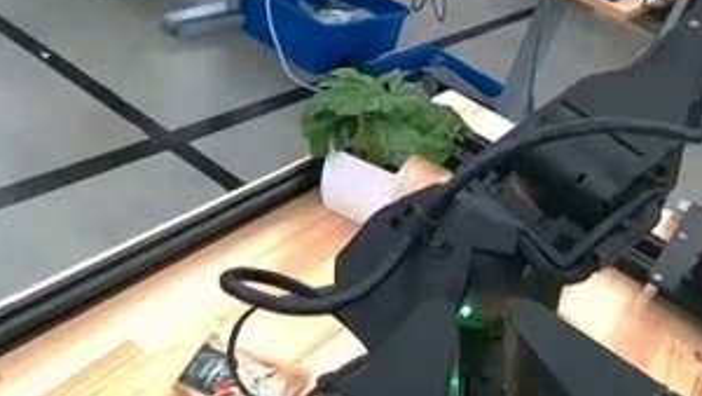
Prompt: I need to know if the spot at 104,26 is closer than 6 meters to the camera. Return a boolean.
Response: True

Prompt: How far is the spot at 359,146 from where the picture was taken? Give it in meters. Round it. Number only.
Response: 0.66

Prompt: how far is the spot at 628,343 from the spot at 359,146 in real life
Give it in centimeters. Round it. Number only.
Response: 30

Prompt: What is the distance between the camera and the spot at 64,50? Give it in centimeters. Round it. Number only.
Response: 261

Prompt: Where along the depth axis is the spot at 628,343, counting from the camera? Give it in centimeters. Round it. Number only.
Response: 66

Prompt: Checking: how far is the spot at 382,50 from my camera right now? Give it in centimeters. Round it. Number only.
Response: 304

